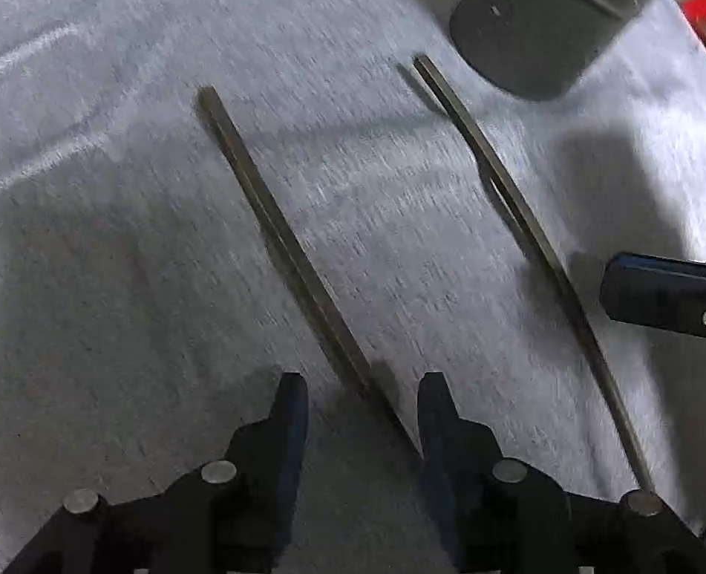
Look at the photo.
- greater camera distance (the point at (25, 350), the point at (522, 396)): the point at (522, 396)
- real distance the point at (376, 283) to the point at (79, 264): 10 centimeters
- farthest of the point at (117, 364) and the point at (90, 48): the point at (90, 48)
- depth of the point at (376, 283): 15 centimeters
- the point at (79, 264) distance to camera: 13 centimeters
